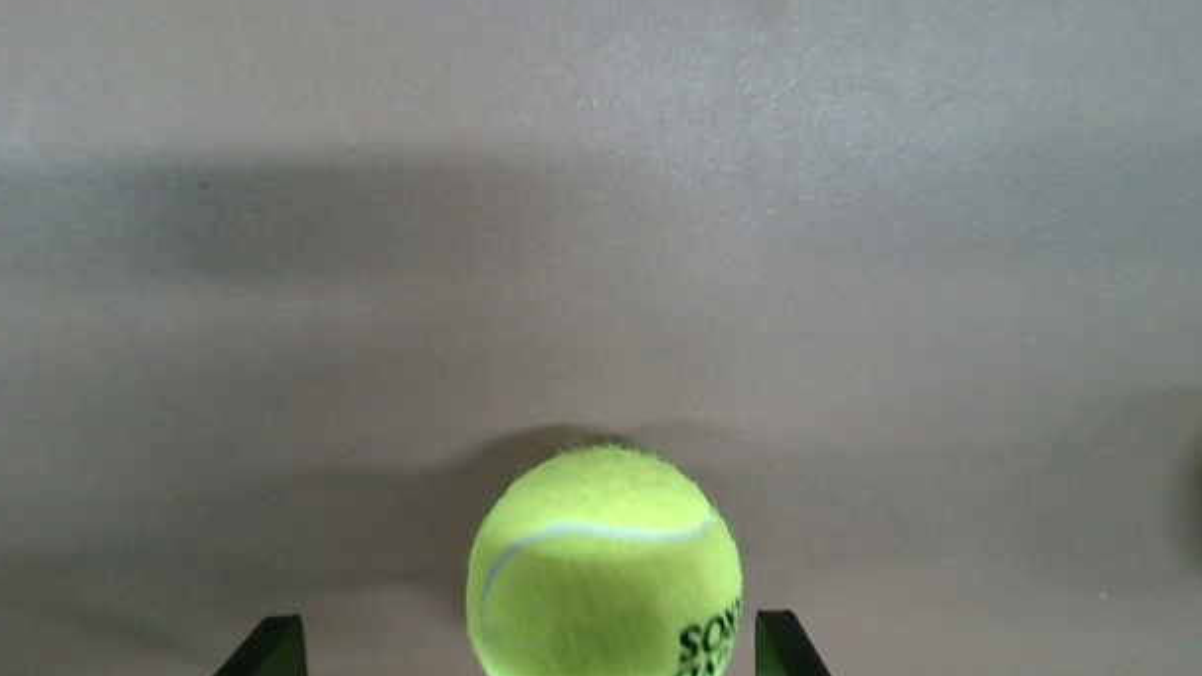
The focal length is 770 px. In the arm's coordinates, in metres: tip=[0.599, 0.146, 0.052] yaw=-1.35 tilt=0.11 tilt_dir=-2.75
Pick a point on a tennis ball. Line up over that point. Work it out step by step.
Tennis ball: at (605, 590)
Going straight down, the gripper lands at: (531, 629)
Gap right in the image ~ 0.016 m
Gap up in the image ~ 0.015 m
Image right, in the arm's axes = (cos(yaw), sin(yaw)) = (cos(-1.35), sin(-1.35)) = (0.219, -0.976)
Image up, in the arm's axes = (-sin(yaw), cos(yaw)) = (0.976, 0.219)
Move = gap right * image right + gap up * image up = 0.016 * (0.219, -0.976) + 0.015 * (0.976, 0.219) = (0.018, -0.012) m
Target = tip + move = (0.599, 0.146) + (0.018, -0.012) = (0.617, 0.134) m
Length of the move = sqrt(0.018**2 + (-0.012)**2) = 0.022 m
Lined up to begin with (within 0.02 m)? 0.022 >= 0.02, so no
